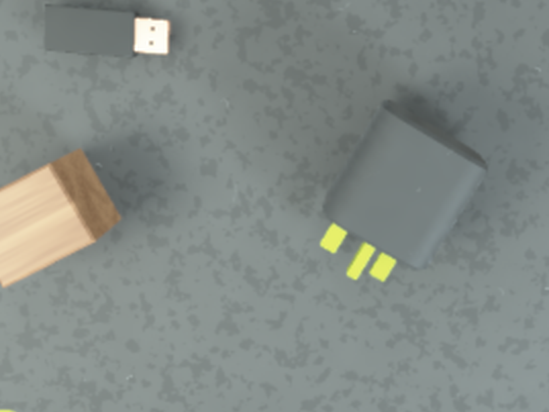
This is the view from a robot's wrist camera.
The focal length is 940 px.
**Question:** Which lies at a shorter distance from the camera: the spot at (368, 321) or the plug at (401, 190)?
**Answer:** plug at (401, 190)

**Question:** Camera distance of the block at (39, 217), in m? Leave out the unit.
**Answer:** 0.340

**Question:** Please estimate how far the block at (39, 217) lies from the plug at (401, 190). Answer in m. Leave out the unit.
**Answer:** 0.127

